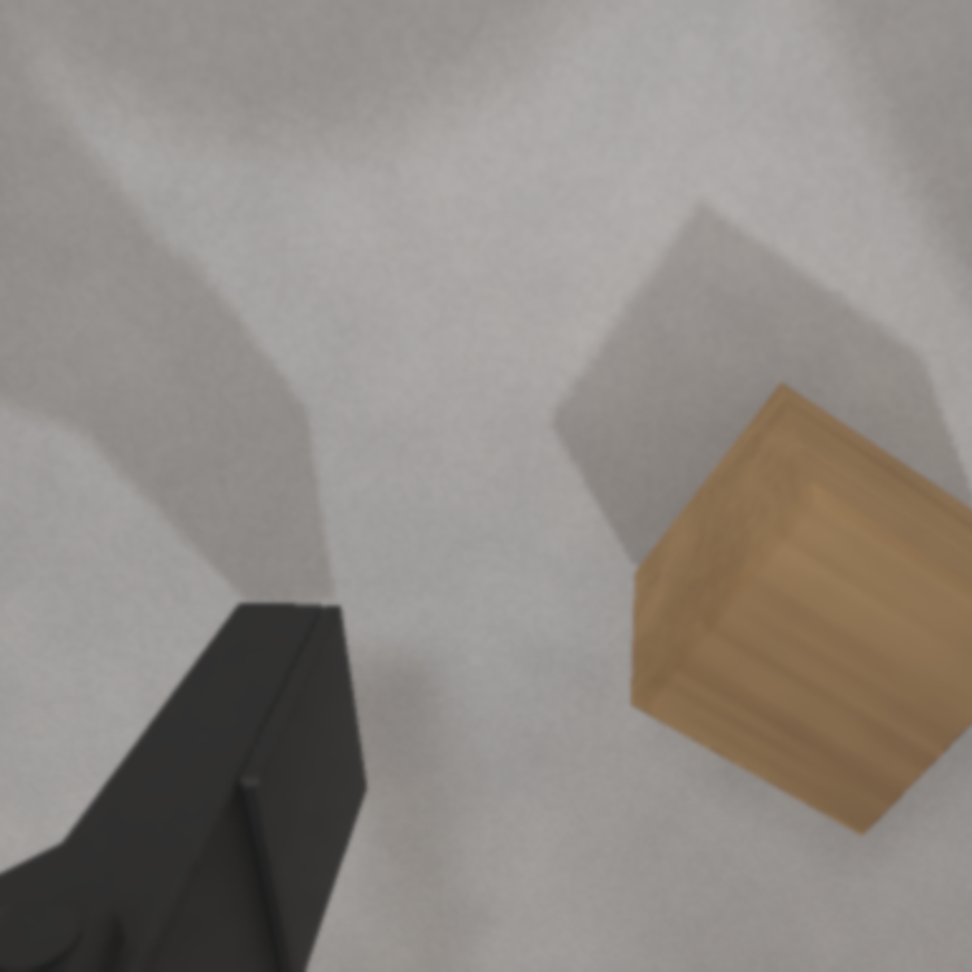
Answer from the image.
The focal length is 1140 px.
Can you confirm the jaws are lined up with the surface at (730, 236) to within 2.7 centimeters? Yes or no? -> no
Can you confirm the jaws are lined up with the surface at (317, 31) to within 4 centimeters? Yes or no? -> no
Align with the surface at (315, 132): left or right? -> left
